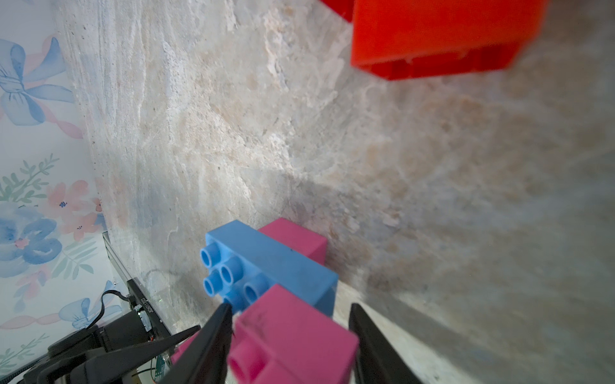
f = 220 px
### If you cut the picture in two and binned the half without the red stepped lego assembly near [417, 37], which half, left or right, did you bin?
left

### For an observer way out past the small pink brick near [291, 346] and the blue brick near [248, 263], facing the camera, which would be the background object, the blue brick near [248, 263] or the small pink brick near [291, 346]?
the small pink brick

### If the small pink brick near [291, 346] got shoved toward the red stepped lego assembly, would it move to the right from the camera's view?
yes

### Reading the picture as a north-up map, is the blue brick near [248, 263] further north than the red stepped lego assembly?
no

